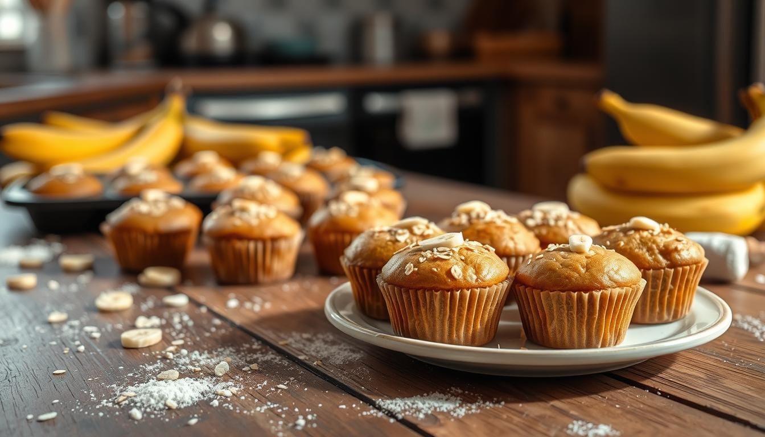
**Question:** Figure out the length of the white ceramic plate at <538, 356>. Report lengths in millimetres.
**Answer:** Approx. 202mm.

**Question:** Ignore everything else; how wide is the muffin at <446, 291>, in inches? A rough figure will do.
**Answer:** Approx. 3in.

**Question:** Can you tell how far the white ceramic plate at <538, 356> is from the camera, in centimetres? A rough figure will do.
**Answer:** Approx. 66cm.

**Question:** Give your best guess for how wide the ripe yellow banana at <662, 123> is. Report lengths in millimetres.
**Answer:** Approx. 30mm.

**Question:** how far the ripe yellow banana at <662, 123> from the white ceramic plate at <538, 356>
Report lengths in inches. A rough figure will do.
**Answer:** Approx. 16in.

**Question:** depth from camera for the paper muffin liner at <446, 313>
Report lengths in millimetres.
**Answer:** Approx. 696mm.

